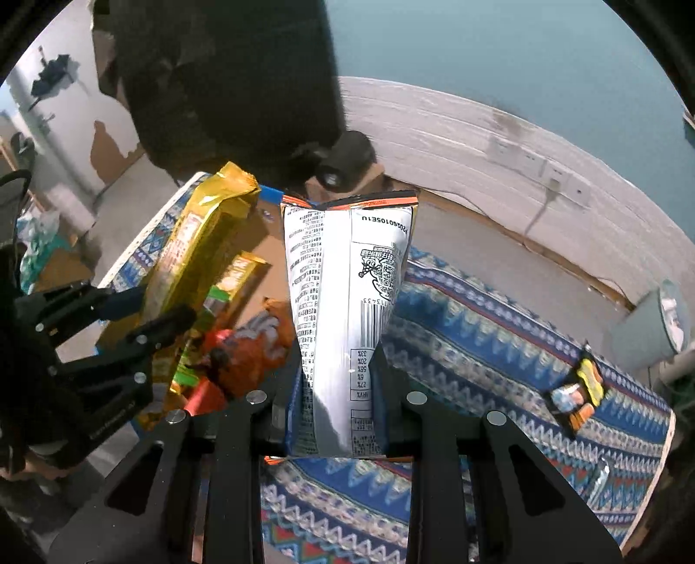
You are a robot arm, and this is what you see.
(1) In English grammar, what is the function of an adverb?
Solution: An adverb modifies a verb, an adjective, another adverb or a whole clause.
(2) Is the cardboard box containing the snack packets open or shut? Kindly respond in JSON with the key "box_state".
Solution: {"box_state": "open"}
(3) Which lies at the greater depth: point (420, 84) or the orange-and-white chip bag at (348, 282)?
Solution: point (420, 84)
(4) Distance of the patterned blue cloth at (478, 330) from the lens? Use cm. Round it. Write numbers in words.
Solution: twenty-eight centimetres
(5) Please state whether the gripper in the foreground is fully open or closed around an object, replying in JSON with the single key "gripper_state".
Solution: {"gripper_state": "closed around an object"}
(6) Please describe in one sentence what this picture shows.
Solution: A robotic gripper holds a snack packet above a blue patterned cloth, with a box of other colourful packets to the left, a further packet lying to the right, and a second gripper at the left edge.
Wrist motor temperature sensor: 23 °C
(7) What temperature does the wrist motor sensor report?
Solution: 23 °C
